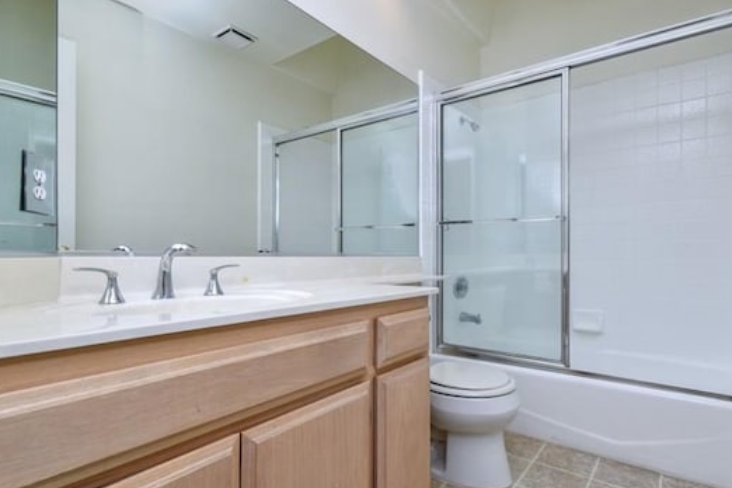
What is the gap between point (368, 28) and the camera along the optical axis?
195cm

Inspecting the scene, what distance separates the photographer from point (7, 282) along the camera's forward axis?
33.2 inches

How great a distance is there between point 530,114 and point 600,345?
61.4 inches

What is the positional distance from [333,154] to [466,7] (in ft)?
5.15

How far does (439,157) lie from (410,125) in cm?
29

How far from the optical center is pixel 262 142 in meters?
1.50

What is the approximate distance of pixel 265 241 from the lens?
59.2 inches

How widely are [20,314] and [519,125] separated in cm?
265

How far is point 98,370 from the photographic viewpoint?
568mm

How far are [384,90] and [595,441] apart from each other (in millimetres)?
1954

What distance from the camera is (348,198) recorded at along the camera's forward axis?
6.41ft

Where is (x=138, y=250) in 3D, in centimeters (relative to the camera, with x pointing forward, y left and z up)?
(116, 66, -2)

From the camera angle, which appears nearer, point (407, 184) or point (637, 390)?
point (637, 390)

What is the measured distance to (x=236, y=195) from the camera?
1425 millimetres

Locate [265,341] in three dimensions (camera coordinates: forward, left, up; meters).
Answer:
(0.79, 0.20, -0.19)

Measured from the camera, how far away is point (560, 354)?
2163 millimetres

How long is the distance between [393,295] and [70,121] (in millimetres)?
962

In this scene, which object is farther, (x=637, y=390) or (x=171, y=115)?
(x=637, y=390)

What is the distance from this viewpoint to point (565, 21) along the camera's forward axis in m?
2.59

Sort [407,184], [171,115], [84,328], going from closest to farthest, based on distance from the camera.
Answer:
[84,328] → [171,115] → [407,184]

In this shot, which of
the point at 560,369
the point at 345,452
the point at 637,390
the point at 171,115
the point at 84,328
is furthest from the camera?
the point at 560,369

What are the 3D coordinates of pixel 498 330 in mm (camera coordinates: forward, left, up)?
(2534, -876, -568)

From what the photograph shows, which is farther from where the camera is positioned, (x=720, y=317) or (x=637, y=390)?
(x=720, y=317)
